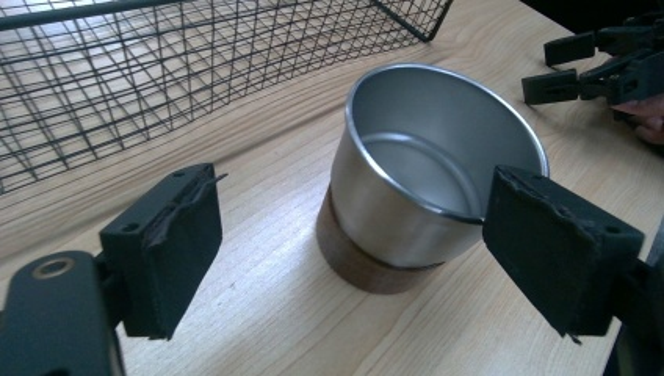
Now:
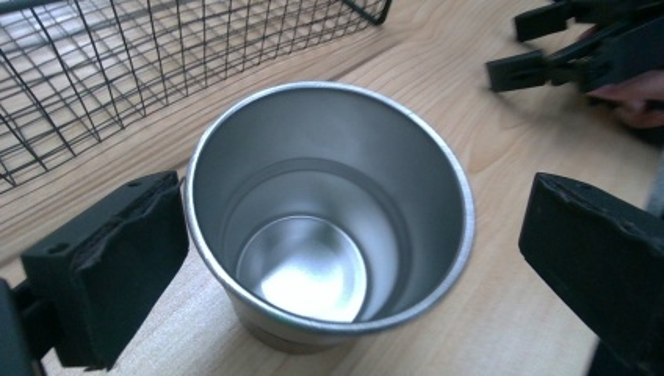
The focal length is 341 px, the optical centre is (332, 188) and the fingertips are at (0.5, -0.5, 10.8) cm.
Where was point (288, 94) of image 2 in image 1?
[398, 72]
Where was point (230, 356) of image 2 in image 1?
[318, 292]
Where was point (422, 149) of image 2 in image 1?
[500, 123]
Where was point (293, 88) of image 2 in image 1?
[401, 67]
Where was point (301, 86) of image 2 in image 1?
[406, 67]
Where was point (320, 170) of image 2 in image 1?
[400, 144]
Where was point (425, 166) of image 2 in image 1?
[500, 138]
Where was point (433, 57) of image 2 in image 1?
[474, 72]
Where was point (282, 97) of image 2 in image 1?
[392, 74]
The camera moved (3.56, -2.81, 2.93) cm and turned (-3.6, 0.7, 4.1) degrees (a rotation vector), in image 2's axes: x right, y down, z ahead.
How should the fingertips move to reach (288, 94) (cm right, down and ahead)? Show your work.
Same point in image 1: (398, 72)
Lens distortion: small
Without the rotation = (398, 72) rotated by (3.6, -0.7, -4.1) degrees = (386, 43)
Disparity in x = 386 - 288 = 98 px
Pixels from centre = 386 - 332 = 54 px
Depth = (focal length * move right - pixels from centre * move ahead) / disparity = (341 * 3.56 - 54 * 2.93) / 98 = (1213.96 - 158.22) / 98 = 1055.74 / 98 = 10.8 cm
Right of the camera = (x - centre x) * depth / focal length = (288 - 332) * 10.8 / 341 = -1.4 cm
Down from the camera = (y - centre y) * depth / focal length = (94 - 188) * 10.8 / 341 = -3.0 cm
From the fingertips = (right, down, depth) - fingertips = (-1.4, -3.0, 10.8) - (0.5, -0.5, 10.8) = (-1.9, -2.5, 0.0) cm
Would the fingertips close on that exact spot? no
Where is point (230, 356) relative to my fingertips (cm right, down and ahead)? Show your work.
Same point in image 1: (318, 292)
Lens distortion: small
Without the rotation = (318, 292) rotated by (3.6, -0.7, -4.1) degrees = (321, 270)
Disparity in x = 321 - 230 = 91 px
Pixels from centre = 321 - 332 = -11 px
Depth = (focal length * move right - pixels from centre * move ahead) / disparity = (341 * 3.56 - (-11) * 2.93) / 91 = (1213.96 - (-32.23)) / 91 = 1246.19 / 91 = 13.7 cm
Right of the camera = (x - centre x) * depth / focal length = (230 - 332) * 13.7 / 341 = -4.1 cm
Down from the camera = (y - centre y) * depth / focal length = (356 - 188) * 13.7 / 341 = 6.7 cm
From the fingertips = (right, down, depth) - fingertips = (-4.1, 6.7, 13.7) - (0.5, -0.5, 10.8) = (-4.6, 7.2, 2.9) cm
Would the fingertips close on that exact spot? no
